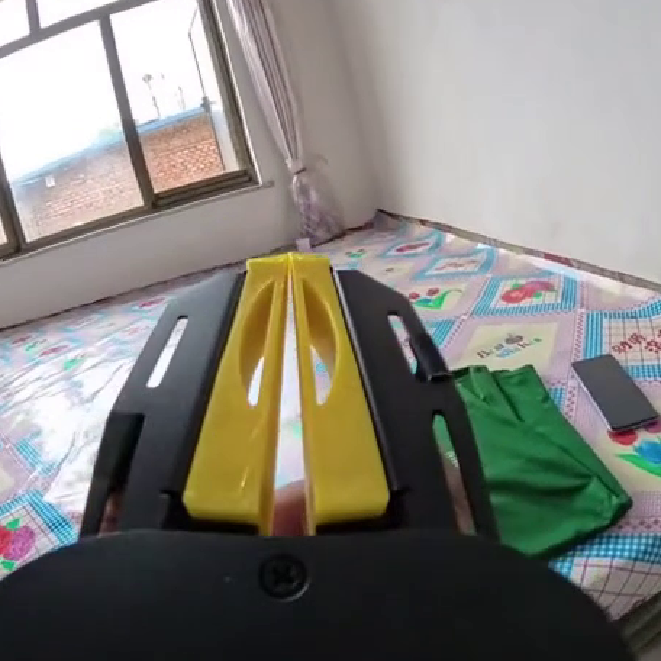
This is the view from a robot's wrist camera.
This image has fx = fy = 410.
What's farther from the viewpoint: the spot at column 7, row 554 or the spot at column 315, row 235? Use a full sentence.
As for the spot at column 7, row 554 and the spot at column 315, row 235, the farther away is the spot at column 315, row 235.
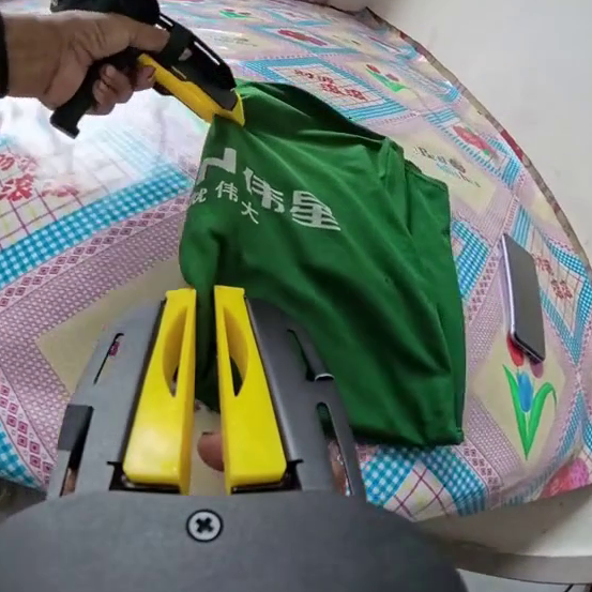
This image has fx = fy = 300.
What's farther from the viewpoint: the spot at column 48, row 435 or the spot at column 456, row 406? Use a full sentence.
As for the spot at column 48, row 435 and the spot at column 456, row 406, the farther away is the spot at column 456, row 406.
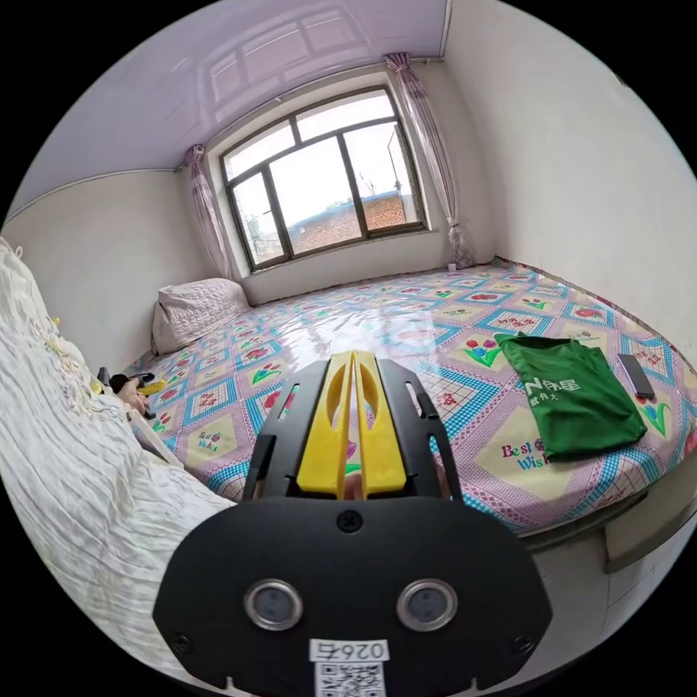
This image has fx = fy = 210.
What's farther from the viewpoint: the spot at column 369, row 184 or the spot at column 311, row 233? Use a full sentence.
As for the spot at column 369, row 184 and the spot at column 311, row 233, the farther away is the spot at column 311, row 233.
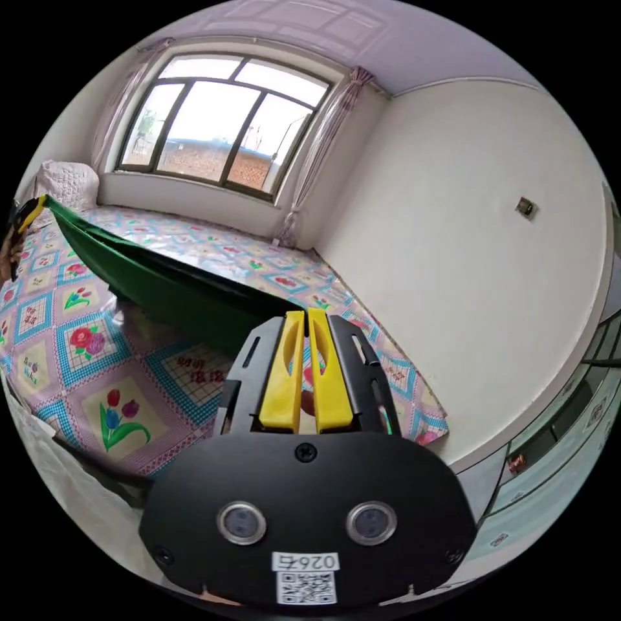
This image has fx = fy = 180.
What's farther from the viewpoint: the spot at column 451, row 208 or the spot at column 228, row 251? Use a full sentence.
As for the spot at column 451, row 208 and the spot at column 228, row 251, the farther away is the spot at column 228, row 251.
